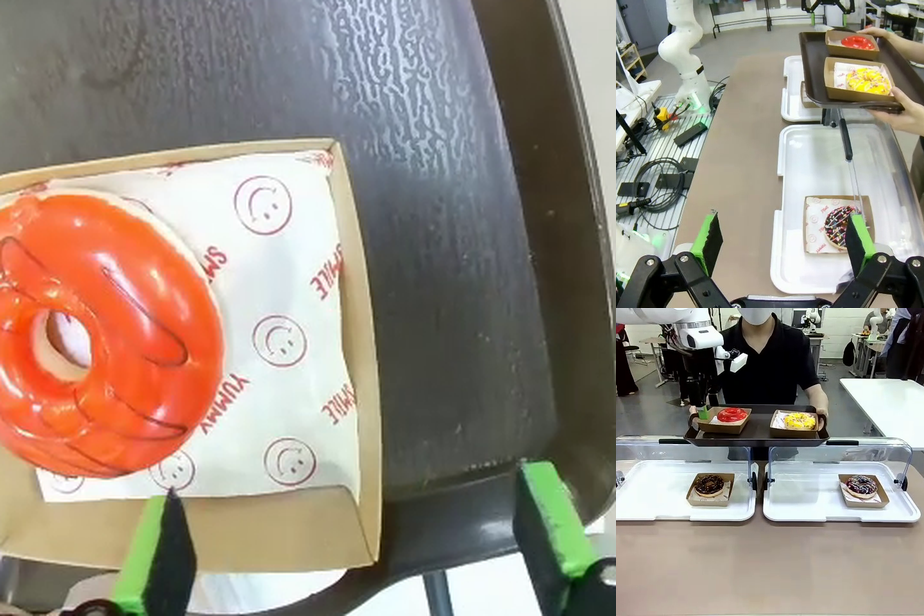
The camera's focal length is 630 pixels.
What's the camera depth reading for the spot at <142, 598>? It's roughly 10.2 centimetres from the lens.
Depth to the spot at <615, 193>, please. 39.2 centimetres, roughly.
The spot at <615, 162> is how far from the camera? The depth is 38.6 centimetres.
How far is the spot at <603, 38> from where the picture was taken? Roughly 36.2 centimetres.
